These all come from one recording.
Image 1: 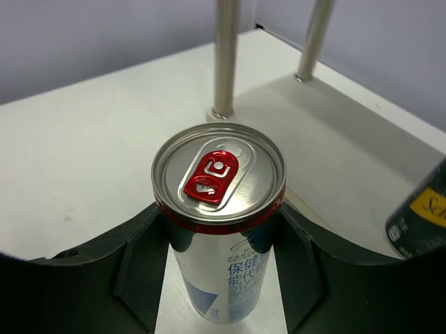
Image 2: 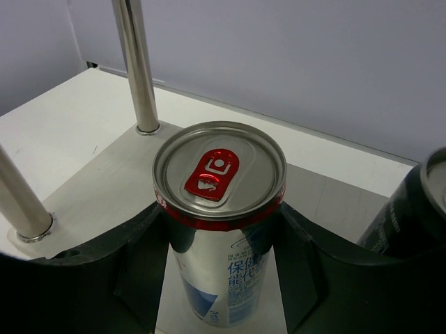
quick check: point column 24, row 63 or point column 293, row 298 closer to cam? point column 293, row 298
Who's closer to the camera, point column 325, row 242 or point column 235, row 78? point column 325, row 242
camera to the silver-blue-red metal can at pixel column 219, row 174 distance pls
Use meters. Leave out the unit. 0.103
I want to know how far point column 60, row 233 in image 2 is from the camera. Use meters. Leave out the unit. 0.226
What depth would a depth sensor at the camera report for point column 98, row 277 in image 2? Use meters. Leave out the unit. 0.064
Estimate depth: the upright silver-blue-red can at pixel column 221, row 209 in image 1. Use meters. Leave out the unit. 0.095
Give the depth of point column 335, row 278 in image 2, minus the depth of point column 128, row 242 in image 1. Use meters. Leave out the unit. -0.025
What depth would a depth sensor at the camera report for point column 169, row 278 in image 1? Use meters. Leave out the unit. 0.283
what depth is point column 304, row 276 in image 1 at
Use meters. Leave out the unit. 0.084
